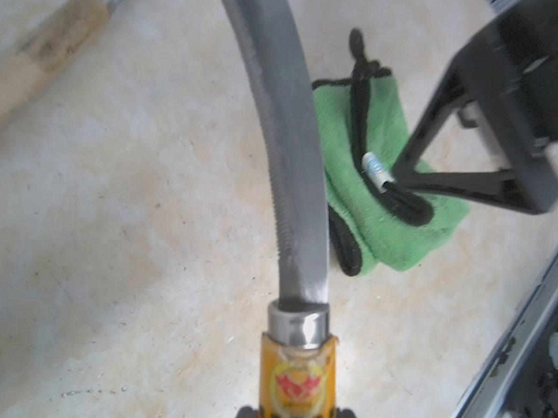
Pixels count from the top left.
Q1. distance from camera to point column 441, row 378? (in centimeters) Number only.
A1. 26.5

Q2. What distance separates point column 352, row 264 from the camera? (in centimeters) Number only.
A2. 22.9

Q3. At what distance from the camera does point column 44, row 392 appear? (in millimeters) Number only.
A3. 173

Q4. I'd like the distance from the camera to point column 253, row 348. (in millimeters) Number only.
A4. 218

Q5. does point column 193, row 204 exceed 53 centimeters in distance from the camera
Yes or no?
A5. no

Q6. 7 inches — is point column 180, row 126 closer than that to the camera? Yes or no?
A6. no

